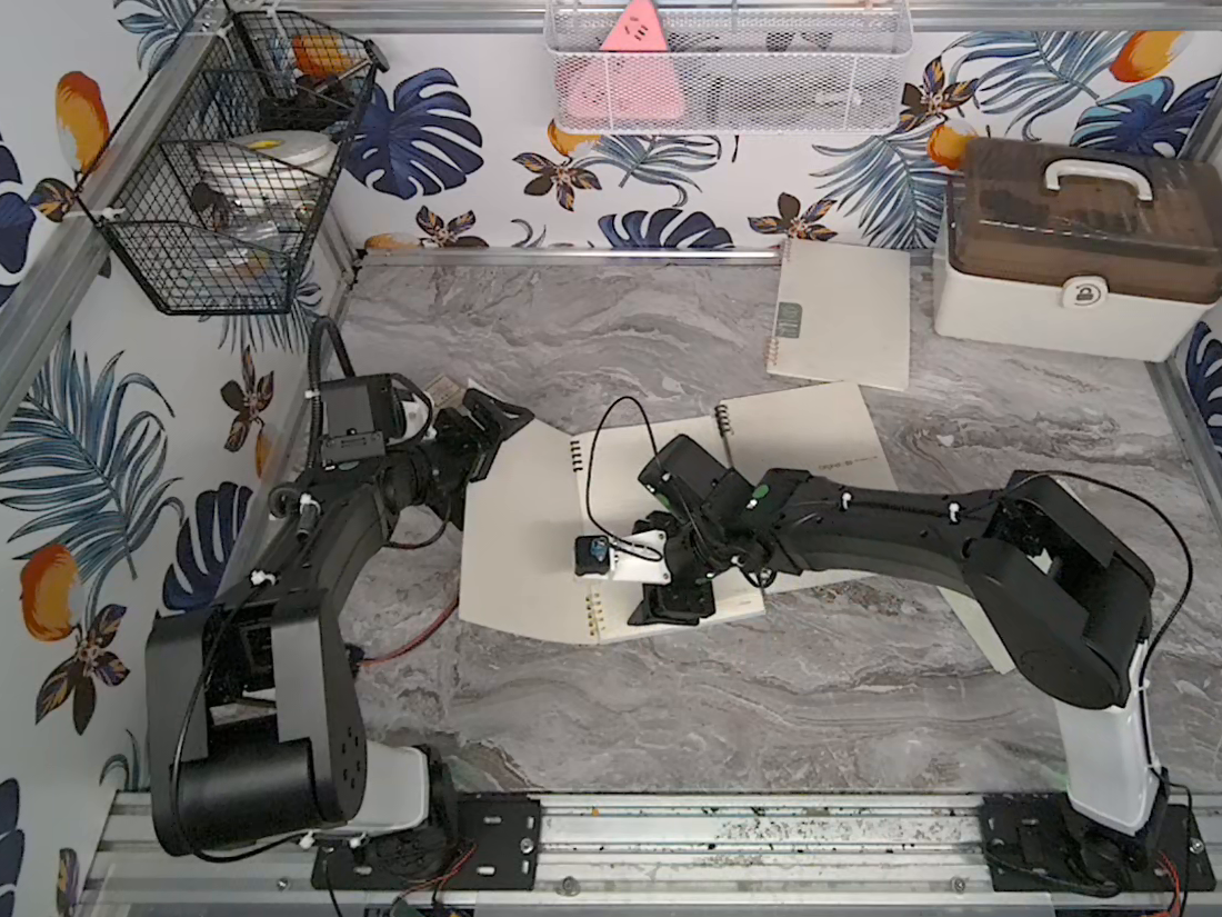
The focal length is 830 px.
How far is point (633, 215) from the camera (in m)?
1.23
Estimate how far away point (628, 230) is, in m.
1.26
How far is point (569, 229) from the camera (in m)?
1.25
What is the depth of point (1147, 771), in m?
0.62
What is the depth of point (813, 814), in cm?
78.3
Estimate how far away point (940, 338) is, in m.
1.14
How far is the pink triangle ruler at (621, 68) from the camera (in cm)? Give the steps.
Opposite edges: (621, 15), (621, 122)
Physical size ~ 11.4 cm
Size in pixels = 122 - 15 = 107 px
Distance = focal length * physical size / size in pixels = 830 * 11.4 / 107 = 88.4 cm
